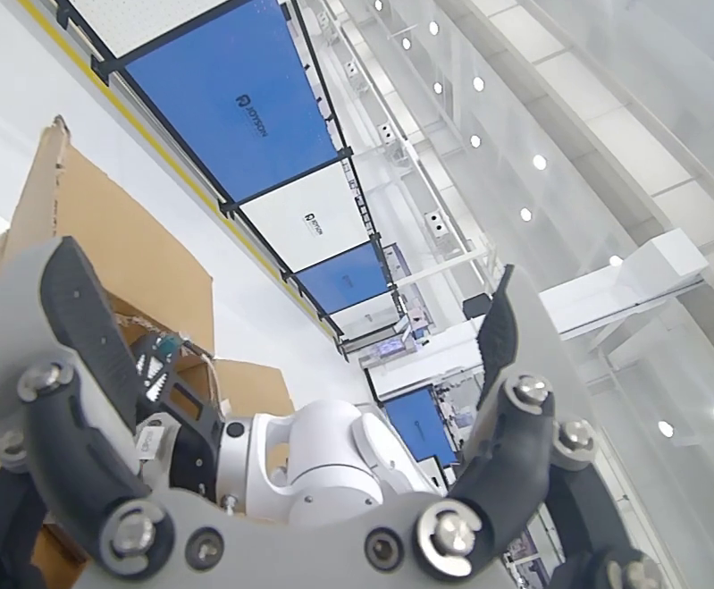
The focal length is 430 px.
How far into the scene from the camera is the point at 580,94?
18.440 ft

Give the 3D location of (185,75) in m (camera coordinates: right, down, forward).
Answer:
(-0.990, -1.279, 2.257)

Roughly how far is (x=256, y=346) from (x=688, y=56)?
556.5 cm

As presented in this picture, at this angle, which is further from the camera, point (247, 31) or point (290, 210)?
point (290, 210)

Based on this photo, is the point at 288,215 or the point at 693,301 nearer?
the point at 288,215

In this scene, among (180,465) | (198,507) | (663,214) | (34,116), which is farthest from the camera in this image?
(663,214)

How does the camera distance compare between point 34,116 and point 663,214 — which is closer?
point 34,116

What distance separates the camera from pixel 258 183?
127.54 inches

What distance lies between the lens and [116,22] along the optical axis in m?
1.871

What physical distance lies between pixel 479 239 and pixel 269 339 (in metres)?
5.368

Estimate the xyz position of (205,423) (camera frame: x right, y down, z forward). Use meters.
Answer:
(-0.117, 0.101, 0.329)

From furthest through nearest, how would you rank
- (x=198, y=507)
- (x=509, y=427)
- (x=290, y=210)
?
(x=290, y=210) → (x=509, y=427) → (x=198, y=507)

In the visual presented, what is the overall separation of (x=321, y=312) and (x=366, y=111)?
4.268m

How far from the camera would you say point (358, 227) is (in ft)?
13.621

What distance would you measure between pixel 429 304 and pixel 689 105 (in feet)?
14.065

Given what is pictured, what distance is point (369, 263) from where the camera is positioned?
474.8 centimetres

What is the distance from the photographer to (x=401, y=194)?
7.692m

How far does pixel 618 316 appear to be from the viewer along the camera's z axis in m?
5.563

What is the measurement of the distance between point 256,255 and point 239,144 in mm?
1203

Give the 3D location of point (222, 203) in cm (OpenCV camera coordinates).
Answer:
(-106.5, -73.0, 328.1)

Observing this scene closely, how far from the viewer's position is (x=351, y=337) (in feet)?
19.901

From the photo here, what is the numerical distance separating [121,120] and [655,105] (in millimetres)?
6109

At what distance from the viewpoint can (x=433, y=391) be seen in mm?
6934
